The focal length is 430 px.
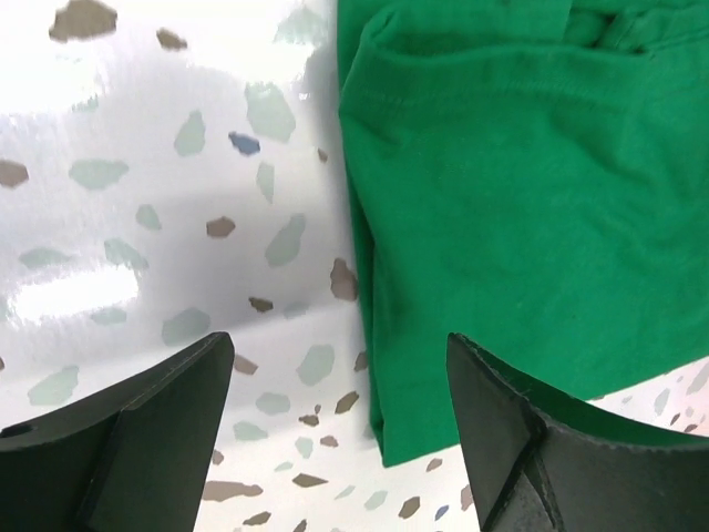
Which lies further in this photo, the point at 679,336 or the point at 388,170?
the point at 679,336

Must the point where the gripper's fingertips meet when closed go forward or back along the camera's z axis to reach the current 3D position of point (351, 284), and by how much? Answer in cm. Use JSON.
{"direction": "forward", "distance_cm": 3.7}

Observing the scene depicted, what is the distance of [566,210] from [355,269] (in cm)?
10.1

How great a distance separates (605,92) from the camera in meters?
0.159

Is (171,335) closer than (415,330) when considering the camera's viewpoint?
Yes

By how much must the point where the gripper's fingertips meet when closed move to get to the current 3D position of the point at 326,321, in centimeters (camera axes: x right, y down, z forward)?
(-0.7, -0.2, 3.9)

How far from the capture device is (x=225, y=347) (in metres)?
0.140

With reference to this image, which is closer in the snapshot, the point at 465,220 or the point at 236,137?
the point at 236,137

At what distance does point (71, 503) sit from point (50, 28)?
0.131m

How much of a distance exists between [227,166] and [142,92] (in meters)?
0.034

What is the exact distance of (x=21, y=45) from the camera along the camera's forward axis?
0.124 metres

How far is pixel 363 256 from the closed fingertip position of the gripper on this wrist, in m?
0.044

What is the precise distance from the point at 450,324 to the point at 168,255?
0.392 feet

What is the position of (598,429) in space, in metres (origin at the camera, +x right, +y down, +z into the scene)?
(0.039, 0.026, 0.069)

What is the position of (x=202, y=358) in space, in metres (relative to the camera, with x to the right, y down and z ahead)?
(-0.044, 0.024, 0.118)

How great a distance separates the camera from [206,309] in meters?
0.168

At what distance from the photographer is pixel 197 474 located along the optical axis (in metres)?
0.115

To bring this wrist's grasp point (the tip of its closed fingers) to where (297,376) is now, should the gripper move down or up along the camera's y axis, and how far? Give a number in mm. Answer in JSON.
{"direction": "down", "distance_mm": 23}

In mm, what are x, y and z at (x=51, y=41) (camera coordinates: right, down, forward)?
(-91, -67, 126)

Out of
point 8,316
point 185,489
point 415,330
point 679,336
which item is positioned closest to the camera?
point 185,489

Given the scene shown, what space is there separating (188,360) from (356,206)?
87mm

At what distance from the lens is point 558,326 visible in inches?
8.57

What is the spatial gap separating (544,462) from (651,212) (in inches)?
7.68

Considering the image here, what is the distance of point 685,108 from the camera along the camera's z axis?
192 millimetres

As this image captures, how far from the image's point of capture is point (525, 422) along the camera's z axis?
80 millimetres

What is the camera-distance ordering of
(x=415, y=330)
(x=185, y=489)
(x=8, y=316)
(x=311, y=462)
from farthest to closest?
(x=311, y=462), (x=415, y=330), (x=8, y=316), (x=185, y=489)

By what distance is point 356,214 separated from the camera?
172 millimetres
